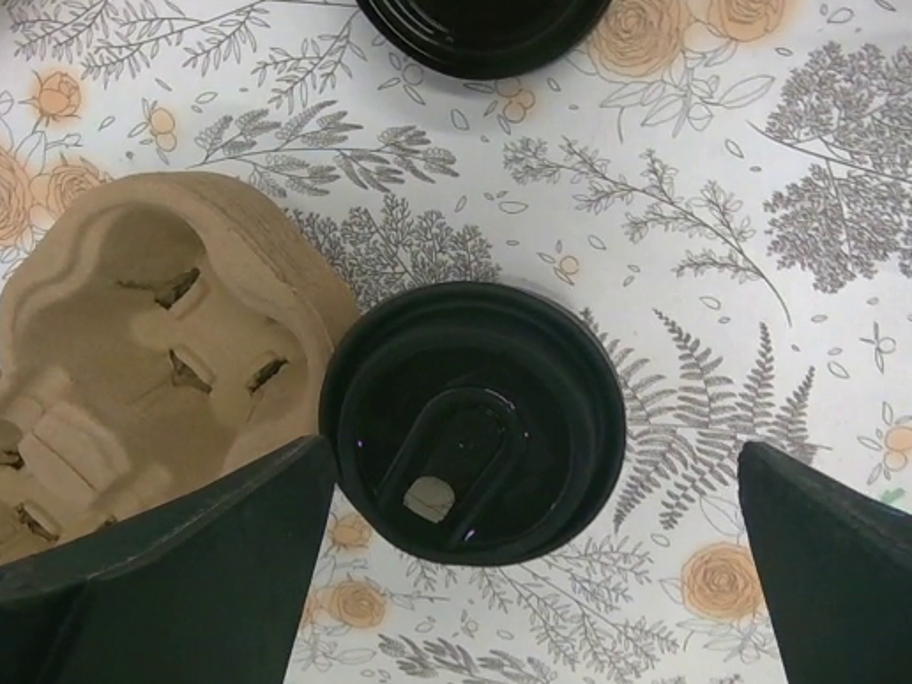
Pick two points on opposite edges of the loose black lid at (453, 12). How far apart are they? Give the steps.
Physical span ≈ 7.7 cm
Edge pixels: (363, 12), (605, 12)
Apparent span = 605 − 363 = 242 px
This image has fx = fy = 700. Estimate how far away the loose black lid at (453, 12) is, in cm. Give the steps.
Distance = focal length × physical span ÷ apparent span = 700 × 7.7 ÷ 242 = 22.3 cm
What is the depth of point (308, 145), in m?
0.277
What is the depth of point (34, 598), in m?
0.066
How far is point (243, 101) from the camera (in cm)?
27.4
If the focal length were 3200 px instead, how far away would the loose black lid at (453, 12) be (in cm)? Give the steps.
Distance = focal length × physical span ÷ apparent span = 3200 × 7.7 ÷ 242 = 101.8 cm
